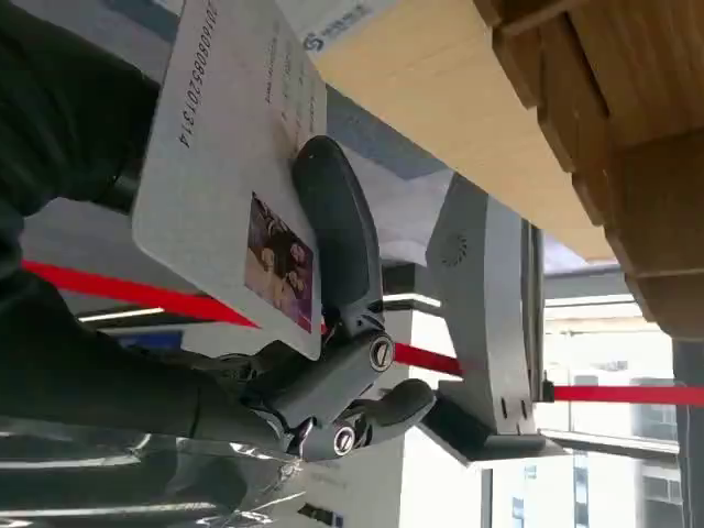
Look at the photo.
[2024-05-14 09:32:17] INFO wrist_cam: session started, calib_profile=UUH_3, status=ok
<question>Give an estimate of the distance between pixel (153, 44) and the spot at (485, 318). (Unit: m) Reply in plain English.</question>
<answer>The distance separating pixel (153, 44) and the spot at (485, 318) is roughly 1.200 metres.</answer>
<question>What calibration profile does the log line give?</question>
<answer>The calibration profile is UUH_3.</answer>
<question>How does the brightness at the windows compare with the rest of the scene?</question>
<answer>The windows are very bright and washed out, while the rest of the scene is dimmer.</answer>
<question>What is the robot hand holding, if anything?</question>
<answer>It is holding a white card with rounded corners and a small printed picture on it.</answer>
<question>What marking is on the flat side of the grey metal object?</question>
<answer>a round, swirl-like pattern</answer>
